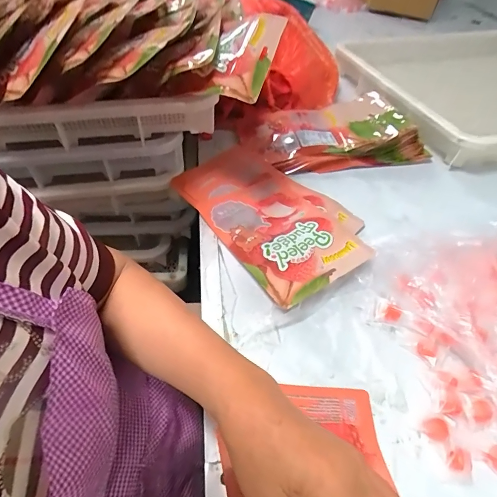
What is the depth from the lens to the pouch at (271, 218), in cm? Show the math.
Opposite edges: (222, 152), (334, 280)
Physical span across the line of sight ~ 24.6 cm
Apparent span = sqrt((334 - 222)**2 + (280 - 152)**2) = 170 px
Focal length ~ 350 px
Depth = focal length * physical span / apparent span = 350 * 24.6 / 170 = 50.6 cm
